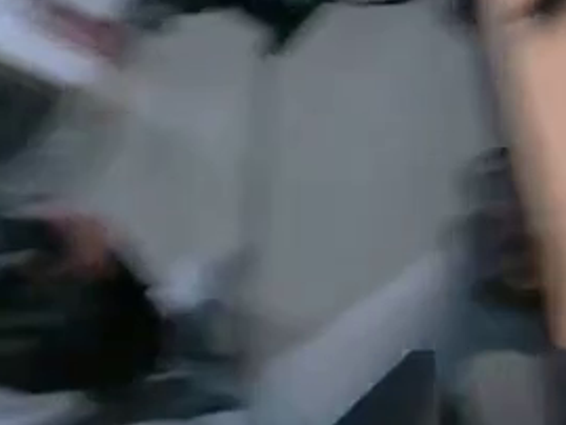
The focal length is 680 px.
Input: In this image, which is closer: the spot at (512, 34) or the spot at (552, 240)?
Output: The spot at (552, 240)
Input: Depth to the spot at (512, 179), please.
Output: 37.7 centimetres
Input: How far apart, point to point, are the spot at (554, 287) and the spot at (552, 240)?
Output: 2.7 centimetres
